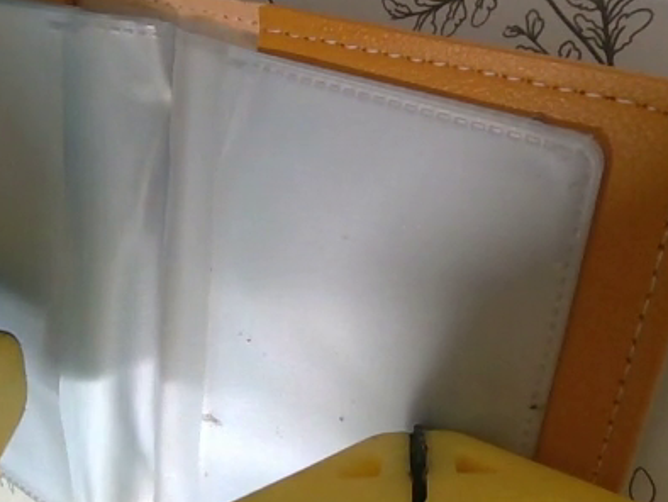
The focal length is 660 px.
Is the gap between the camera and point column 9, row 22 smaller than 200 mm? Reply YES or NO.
YES

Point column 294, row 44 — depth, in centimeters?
8.6 cm

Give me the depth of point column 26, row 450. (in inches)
5.7 in

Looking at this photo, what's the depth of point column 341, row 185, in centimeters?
8.7 cm

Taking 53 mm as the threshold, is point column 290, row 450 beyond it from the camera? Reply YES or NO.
YES

